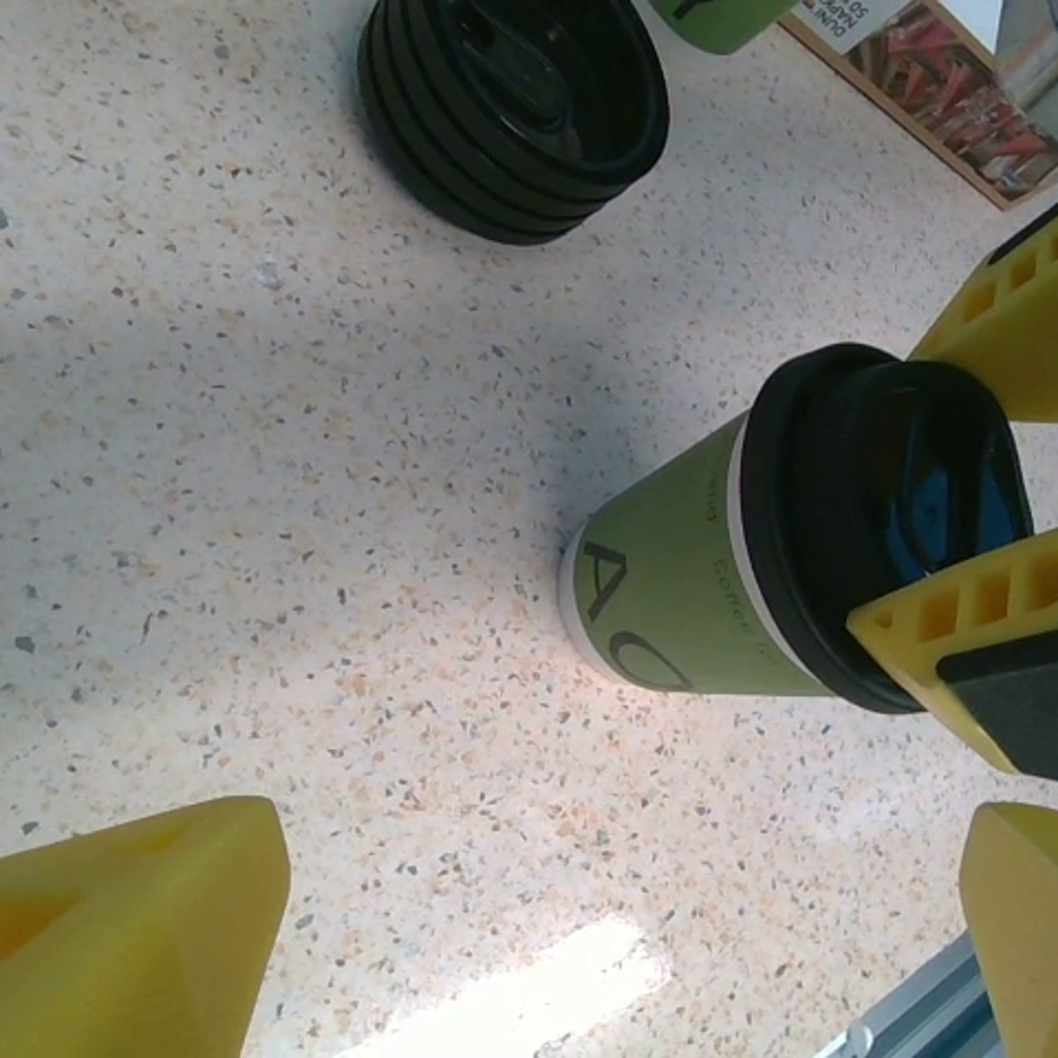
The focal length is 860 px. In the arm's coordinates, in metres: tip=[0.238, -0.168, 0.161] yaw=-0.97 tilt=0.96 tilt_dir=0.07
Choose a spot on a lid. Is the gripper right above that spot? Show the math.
Lid: pixel (876, 530)
Where the gripper would land: (272, 819)
Gap right in the image: about 0.082 m
Gap up in the image: about 0.058 m
Image right, in the arm's axes = (cos(yaw), sin(yaw)) = (cos(-0.97), sin(-0.97)) = (0.565, -0.825)
Image up, in the arm's axes = (-sin(yaw), cos(yaw)) = (0.825, 0.565)
Move = gap right * image right + gap up * image up = 0.082 * (0.565, -0.825) + 0.058 * (0.825, 0.565) = (0.094, -0.035) m
Goal = tip + move = (0.238, -0.168) + (0.094, -0.035) = (0.332, -0.203) m
Distance to move = sqrt(0.094^2 + (-0.035)^2) = 0.100 m
Lined up (within 0.02 m)? 0.100 >= 0.02, so no
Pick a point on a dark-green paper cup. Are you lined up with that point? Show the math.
Dark-green paper cup: pixel (677, 609)
Where the gripper would land: (272, 819)
Gap right in the image: about 0.075 m
Gap up in the image: about 0.051 m
Image right, in the arm's axes = (cos(yaw), sin(yaw)) = (cos(-0.97), sin(-0.97)) = (0.565, -0.825)
Image up, in the arm's axes = (-sin(yaw), cos(yaw)) = (0.825, 0.565)
Move = gap right * image right + gap up * image up = 0.075 * (0.565, -0.825) + 0.051 * (0.825, 0.565) = (0.084, -0.033) m
Goal = tip + move = (0.238, -0.168) + (0.084, -0.033) = (0.322, -0.201) m
Distance to move = sqrt(0.084^2 + (-0.033)^2) = 0.090 m
Lined up (within 0.02 m)? 0.090 >= 0.02, so no
